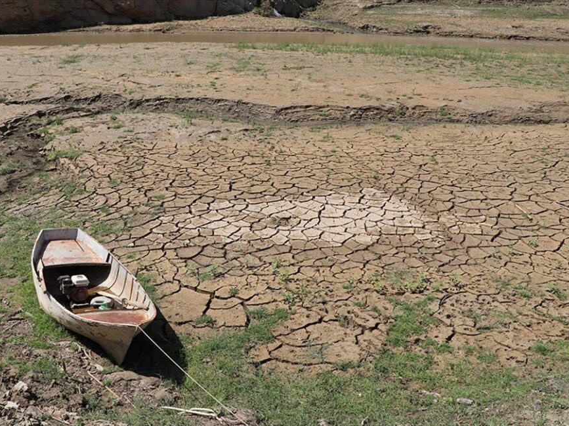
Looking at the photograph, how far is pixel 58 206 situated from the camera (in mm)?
7694

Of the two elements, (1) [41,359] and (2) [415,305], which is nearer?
(1) [41,359]

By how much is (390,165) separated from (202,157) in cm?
251

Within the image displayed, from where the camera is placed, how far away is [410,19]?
25.8 m

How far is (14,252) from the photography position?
6.60m

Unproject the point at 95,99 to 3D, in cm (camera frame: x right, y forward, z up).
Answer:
(-313, 1103, 189)

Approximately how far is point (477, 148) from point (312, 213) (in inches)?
137

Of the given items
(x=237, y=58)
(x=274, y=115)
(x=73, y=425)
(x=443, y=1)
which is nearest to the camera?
(x=73, y=425)

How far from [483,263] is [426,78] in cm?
729

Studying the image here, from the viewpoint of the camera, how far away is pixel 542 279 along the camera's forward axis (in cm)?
620

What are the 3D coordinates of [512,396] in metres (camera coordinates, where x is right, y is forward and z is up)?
(1.60, 4.69, -1.29)

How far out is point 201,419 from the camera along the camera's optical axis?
4429 mm

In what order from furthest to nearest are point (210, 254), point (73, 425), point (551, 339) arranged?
1. point (210, 254)
2. point (551, 339)
3. point (73, 425)

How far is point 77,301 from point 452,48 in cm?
1506

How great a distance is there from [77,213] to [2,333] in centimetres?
248

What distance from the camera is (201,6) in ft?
83.2

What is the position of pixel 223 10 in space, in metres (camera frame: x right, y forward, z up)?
(-2.37, 25.89, 7.90)

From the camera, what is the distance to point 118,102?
10952mm

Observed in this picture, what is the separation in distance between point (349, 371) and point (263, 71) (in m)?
9.18

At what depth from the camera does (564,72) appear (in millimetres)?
14394

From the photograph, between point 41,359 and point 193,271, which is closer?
point 41,359

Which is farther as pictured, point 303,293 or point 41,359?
point 303,293

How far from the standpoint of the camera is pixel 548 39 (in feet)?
76.0
